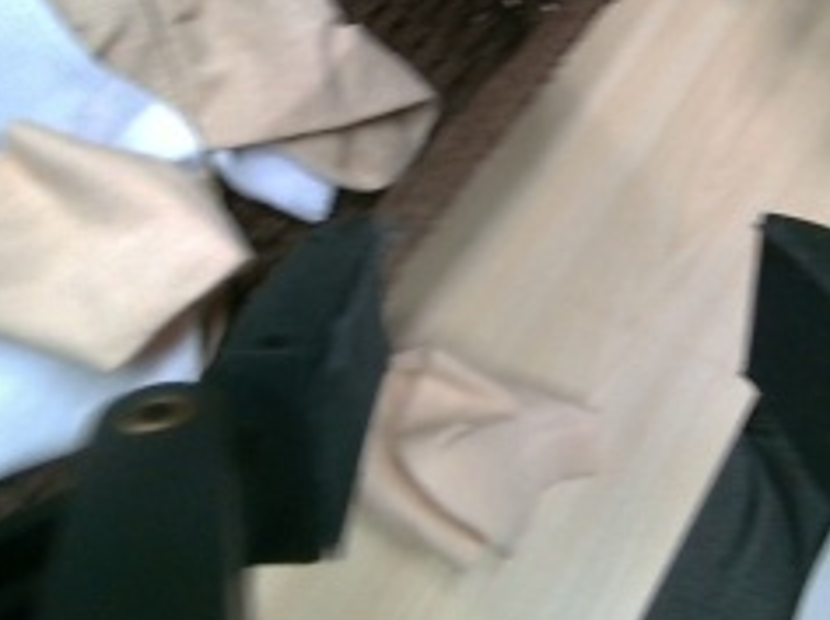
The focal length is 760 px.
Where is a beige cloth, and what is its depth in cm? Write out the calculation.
Pixel: (68, 243)
Opposite edges: (11, 338), (70, 136)
Size in pixels = sqrt((70 - 11)^2 + (338 - 136)^2) = 210 px
Physical size ≈ 6.4 cm
Distance = focal length * physical size / size in pixels = 760 * 6.4 / 210 = 23.2 cm
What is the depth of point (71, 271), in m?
0.23
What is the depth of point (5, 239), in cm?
23.3
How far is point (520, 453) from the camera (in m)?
0.31
